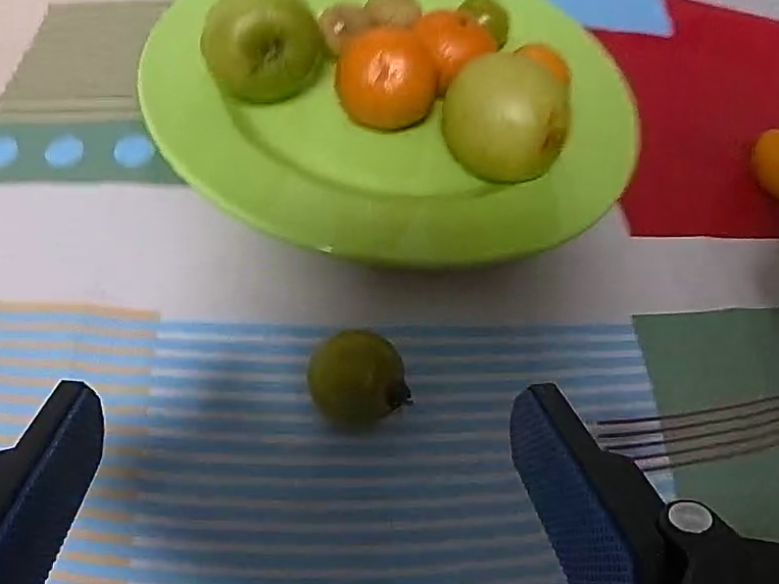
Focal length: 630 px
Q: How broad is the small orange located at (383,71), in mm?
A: 39 mm
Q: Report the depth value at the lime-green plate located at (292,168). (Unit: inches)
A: 9 in
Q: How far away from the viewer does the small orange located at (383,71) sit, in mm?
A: 234 mm
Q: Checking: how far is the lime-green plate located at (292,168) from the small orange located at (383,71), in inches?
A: 2 in
